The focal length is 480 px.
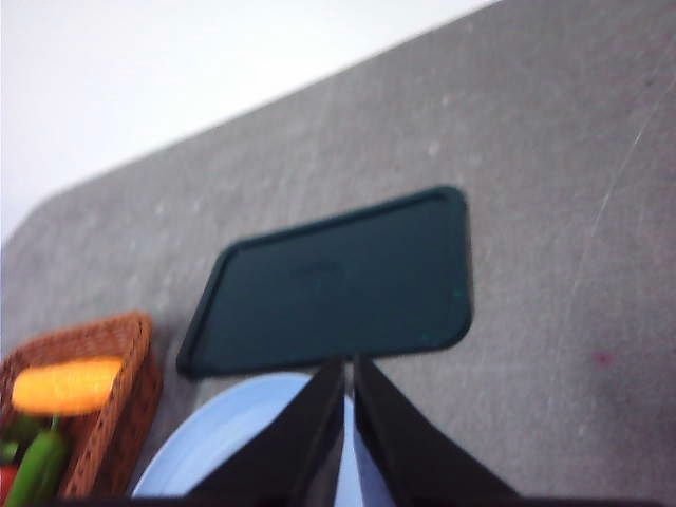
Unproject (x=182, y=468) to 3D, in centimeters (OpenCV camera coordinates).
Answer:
(-12.1, 15.9, 35.3)

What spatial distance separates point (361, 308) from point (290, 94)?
1.580ft

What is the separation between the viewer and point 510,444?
0.879ft

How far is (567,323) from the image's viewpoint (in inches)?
11.72

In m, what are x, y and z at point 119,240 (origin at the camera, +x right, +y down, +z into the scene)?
(-0.323, -0.017, 0.683)

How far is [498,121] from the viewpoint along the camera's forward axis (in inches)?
18.07

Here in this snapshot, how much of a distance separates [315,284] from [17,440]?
0.993 feet

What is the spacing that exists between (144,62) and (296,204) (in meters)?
0.416

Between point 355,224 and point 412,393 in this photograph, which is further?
point 355,224

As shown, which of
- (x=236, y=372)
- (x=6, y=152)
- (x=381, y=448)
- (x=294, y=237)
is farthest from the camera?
(x=6, y=152)

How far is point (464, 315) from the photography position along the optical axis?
32.7 centimetres

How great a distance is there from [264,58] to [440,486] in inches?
29.16

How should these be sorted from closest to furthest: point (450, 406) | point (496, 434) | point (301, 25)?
point (496, 434) → point (450, 406) → point (301, 25)

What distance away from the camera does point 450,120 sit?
49.6 centimetres

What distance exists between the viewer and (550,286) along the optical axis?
31.9cm

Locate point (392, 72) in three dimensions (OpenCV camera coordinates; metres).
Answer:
(0.060, -0.238, 0.632)

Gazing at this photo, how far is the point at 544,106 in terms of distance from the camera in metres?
0.442

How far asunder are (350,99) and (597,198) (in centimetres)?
37.6

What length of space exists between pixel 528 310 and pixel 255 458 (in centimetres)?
27.7

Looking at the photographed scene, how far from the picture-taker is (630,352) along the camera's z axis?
0.270 metres

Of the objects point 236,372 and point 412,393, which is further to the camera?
point 236,372

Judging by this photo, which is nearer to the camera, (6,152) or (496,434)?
(496,434)

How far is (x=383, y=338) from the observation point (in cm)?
34.6
